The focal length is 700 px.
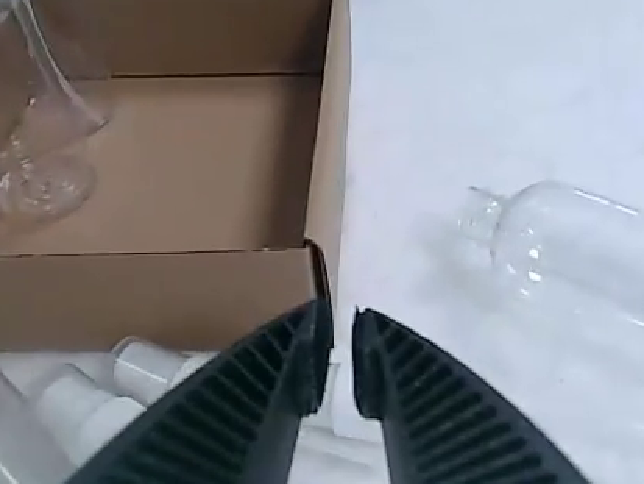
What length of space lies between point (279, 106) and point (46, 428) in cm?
20.4

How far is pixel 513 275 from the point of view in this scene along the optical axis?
0.29 meters

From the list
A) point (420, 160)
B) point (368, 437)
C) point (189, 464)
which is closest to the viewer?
point (189, 464)

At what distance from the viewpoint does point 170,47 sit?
387 mm

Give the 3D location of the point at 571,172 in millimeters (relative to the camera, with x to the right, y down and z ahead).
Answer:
(119, -33, 327)

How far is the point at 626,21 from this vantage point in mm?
409

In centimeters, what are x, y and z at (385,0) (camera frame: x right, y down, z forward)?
(4.1, -15.4, 44.4)

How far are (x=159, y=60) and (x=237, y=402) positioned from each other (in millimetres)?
320

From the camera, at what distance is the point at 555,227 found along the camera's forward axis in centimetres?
30.4

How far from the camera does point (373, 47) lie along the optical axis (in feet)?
1.34

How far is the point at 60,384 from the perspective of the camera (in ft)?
0.84

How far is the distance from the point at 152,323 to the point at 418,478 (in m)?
0.19

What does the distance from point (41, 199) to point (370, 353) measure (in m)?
0.26

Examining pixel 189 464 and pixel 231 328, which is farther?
pixel 231 328

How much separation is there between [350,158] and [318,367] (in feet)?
0.73

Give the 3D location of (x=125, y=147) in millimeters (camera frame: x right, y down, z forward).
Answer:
(-100, -48, 367)

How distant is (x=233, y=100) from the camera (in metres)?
0.39

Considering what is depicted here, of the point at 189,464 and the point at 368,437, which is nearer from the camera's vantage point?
the point at 189,464

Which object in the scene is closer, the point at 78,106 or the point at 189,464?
the point at 189,464

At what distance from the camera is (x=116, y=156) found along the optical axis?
1.190 ft

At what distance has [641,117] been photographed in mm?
349

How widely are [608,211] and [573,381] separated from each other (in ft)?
0.29

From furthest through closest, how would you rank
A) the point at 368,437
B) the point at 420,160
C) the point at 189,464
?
the point at 420,160, the point at 368,437, the point at 189,464
